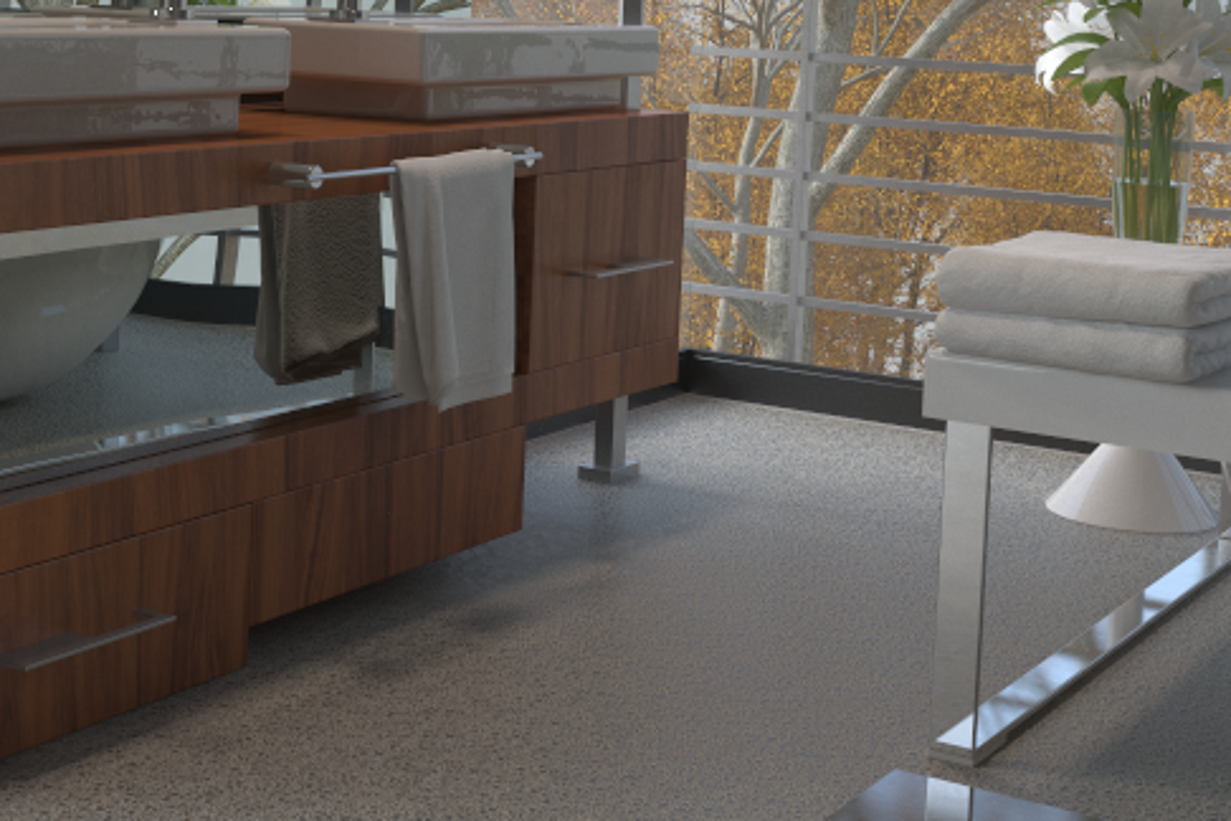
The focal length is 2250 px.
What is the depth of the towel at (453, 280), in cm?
322.8
